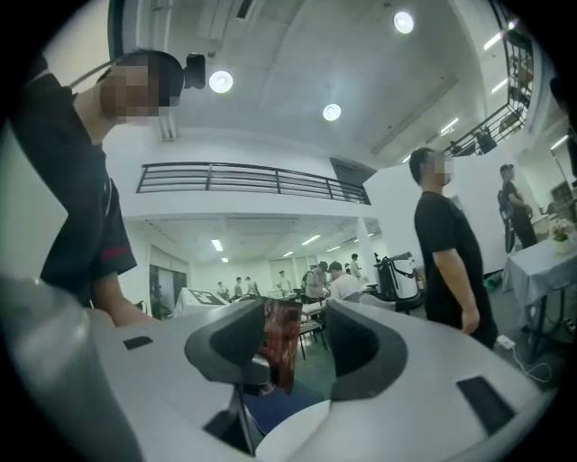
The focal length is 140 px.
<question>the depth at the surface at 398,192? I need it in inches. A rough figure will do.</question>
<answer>134</answer>
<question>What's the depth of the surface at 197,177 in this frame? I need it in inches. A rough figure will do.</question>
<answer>107</answer>
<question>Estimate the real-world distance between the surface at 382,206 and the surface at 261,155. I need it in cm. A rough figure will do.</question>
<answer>427</answer>
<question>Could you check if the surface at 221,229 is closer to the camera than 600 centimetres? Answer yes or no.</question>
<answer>yes</answer>
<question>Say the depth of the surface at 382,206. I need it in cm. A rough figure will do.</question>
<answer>399</answer>
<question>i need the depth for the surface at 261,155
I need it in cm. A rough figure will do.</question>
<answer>388</answer>
